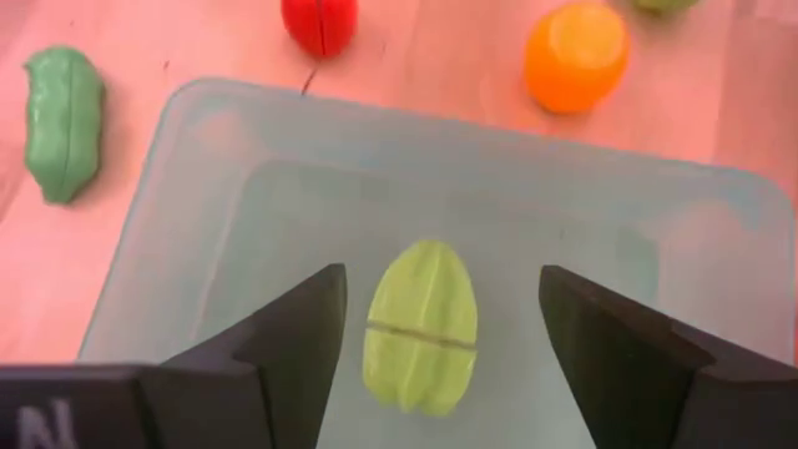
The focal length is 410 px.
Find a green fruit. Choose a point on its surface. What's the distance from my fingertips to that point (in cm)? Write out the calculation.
Where the fingertips would meet: at (437, 291), depth ≈ 10.9 cm
Green fruit: at (419, 353), depth ≈ 17.2 cm
Ahead = object depth − fingertip depth = 17.2 − 10.9 = 6.3 cm
Right of the fingertips ≈ -0.1 cm
Down from the fingertips ≈ 3.7 cm
Straight-line distance = √(ahead² + right² + down²) = √(6.3² + (-0.1)² + 3.7²) = 7.3 cm
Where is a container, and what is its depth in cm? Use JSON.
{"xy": [297, 182], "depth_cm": 22.8}
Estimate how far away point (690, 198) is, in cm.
22.4
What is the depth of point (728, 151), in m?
0.231
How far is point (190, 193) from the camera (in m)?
0.228
